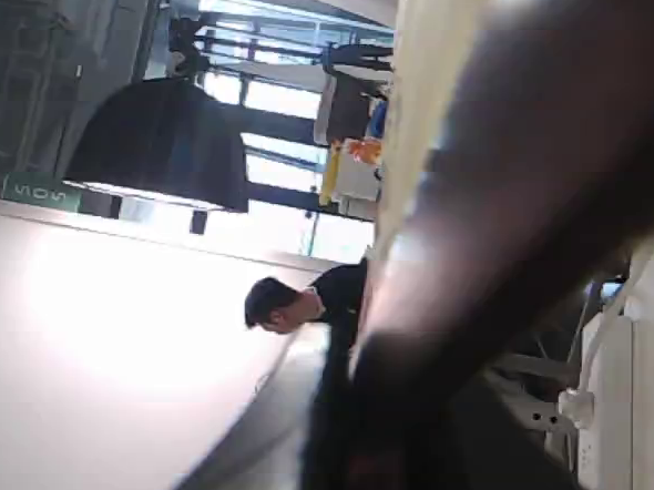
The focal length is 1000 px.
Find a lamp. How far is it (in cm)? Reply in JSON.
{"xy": [157, 153], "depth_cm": 384.9}
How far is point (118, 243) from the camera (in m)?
4.244
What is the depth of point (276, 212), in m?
4.705
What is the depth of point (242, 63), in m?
4.489
